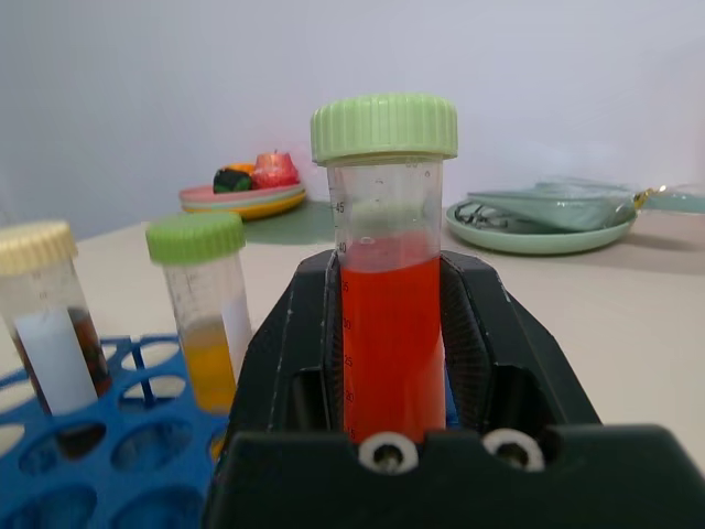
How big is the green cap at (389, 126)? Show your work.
Actual size ~ 2.9 cm
Edges: (311, 131), (456, 123)
Size in pixels = sqrt((456 - 311)**2 + (131 - 123)**2) = 145 px
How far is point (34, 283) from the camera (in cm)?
15.5
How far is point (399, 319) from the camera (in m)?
0.093
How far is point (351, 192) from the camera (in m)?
0.089
